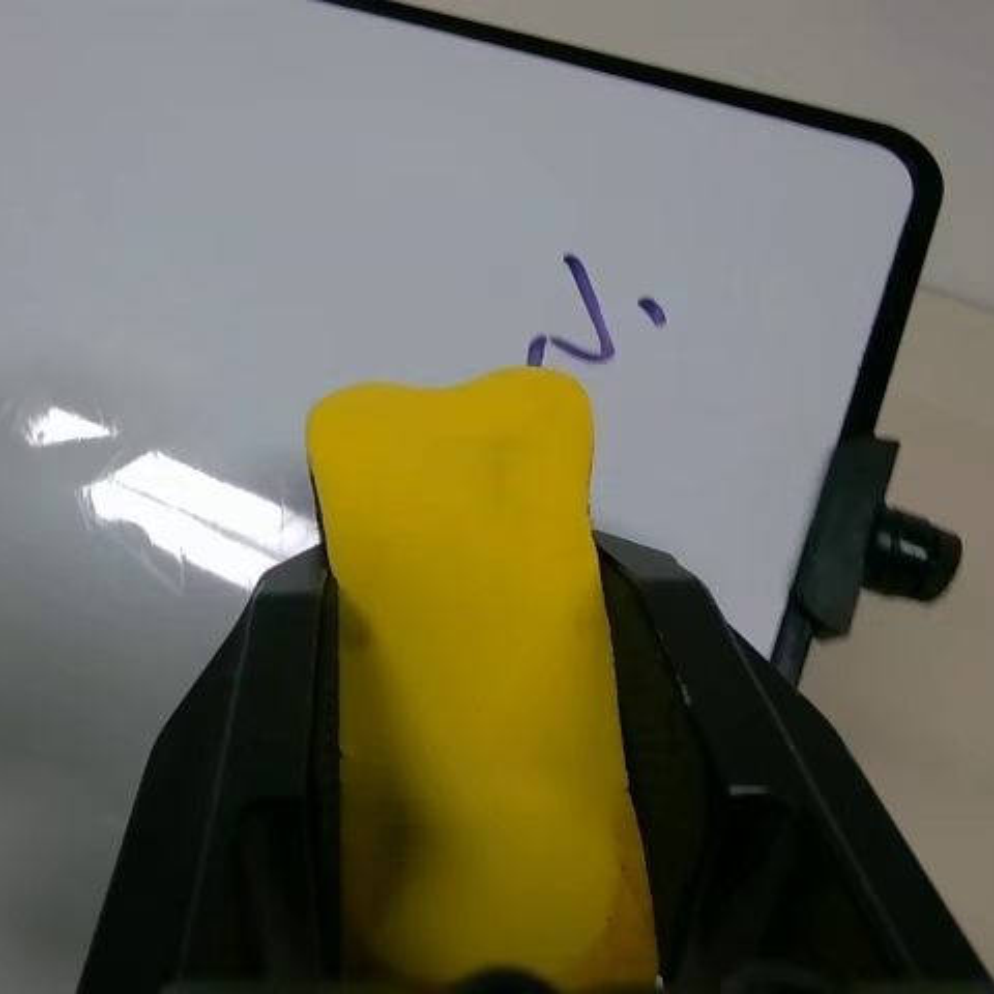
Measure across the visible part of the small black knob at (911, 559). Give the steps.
True span ≈ 1.4 cm
Opposite edges: (899, 597), (925, 518)
Apparent span = √((925 − 899)² + (597 − 518)²) = 83 px
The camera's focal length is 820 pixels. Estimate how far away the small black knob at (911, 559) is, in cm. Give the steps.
Distance = focal length × true span ÷ apparent span = 820 × 1.4 ÷ 83 = 13.8 cm
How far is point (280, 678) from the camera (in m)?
0.070
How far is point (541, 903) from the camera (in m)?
0.078
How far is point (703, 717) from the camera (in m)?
0.067
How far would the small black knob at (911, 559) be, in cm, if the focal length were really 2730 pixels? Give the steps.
Distance = focal length × true span ÷ apparent span = 2730 × 1.4 ÷ 83 = 46.0 cm
